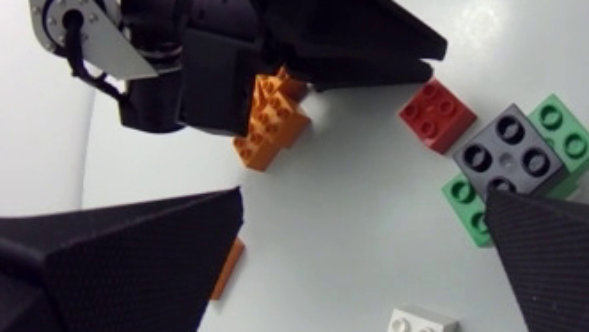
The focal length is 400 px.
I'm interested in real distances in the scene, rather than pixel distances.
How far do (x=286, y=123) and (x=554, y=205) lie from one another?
242 millimetres

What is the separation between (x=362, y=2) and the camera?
19.2 cm

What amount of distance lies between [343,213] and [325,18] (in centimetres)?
13.4

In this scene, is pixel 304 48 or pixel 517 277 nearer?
pixel 517 277

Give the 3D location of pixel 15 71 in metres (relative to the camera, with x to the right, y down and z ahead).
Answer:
(-0.591, -0.157, 0.675)

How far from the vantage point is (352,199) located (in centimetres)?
26.8

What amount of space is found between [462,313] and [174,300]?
0.17 meters

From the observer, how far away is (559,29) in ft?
0.60

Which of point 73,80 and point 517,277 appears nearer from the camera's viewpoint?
point 517,277

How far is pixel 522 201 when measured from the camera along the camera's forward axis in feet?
0.28

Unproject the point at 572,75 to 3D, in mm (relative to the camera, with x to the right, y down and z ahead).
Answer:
(150, -44, 177)

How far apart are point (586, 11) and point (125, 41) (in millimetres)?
279

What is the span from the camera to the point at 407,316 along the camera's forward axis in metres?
0.20

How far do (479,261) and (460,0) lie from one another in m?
0.17

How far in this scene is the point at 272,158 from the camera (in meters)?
0.33

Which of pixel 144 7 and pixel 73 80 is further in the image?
pixel 73 80

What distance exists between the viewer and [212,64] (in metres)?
0.22

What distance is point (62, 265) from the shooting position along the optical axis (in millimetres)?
51

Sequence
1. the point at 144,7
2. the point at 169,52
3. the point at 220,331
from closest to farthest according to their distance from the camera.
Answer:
1. the point at 144,7
2. the point at 169,52
3. the point at 220,331

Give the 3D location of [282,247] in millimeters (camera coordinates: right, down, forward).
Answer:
(-10, 62, 304)

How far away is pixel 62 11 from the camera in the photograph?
0.686 ft

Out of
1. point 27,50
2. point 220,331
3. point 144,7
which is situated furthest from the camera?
point 27,50
